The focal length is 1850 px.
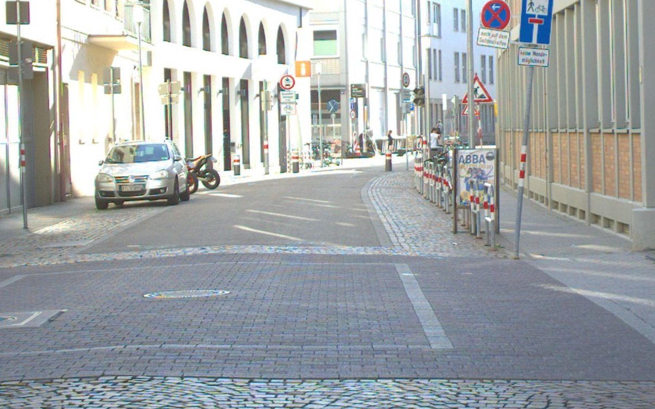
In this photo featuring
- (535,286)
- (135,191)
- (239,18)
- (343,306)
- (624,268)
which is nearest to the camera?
(343,306)

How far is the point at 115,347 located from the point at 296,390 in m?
2.34

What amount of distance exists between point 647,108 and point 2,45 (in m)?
14.8

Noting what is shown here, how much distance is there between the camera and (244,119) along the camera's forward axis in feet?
261

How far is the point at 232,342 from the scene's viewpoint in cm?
1326

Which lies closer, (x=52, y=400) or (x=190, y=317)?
(x=52, y=400)

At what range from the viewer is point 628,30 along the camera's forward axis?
2587 centimetres

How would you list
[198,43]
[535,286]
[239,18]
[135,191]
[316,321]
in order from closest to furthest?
[316,321] → [535,286] → [135,191] → [198,43] → [239,18]

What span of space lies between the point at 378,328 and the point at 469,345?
1214 millimetres

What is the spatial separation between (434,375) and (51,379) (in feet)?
7.84

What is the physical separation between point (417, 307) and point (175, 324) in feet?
7.56

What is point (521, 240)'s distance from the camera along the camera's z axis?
84.8ft

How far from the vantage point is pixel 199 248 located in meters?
24.4

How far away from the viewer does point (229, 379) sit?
11419mm

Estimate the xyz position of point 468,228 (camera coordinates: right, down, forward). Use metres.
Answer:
(2.21, 0.37, 28.88)

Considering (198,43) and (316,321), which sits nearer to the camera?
(316,321)

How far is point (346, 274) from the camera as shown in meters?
19.5

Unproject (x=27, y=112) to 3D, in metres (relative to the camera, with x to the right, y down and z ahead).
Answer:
(-6.31, -1.92, 39.03)

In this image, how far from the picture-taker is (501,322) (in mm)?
14673

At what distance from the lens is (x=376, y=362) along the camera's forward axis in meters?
12.3

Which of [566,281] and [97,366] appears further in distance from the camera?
[566,281]

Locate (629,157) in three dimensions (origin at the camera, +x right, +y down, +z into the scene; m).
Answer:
(4.18, -0.64, 25.45)

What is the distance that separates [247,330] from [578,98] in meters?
18.2
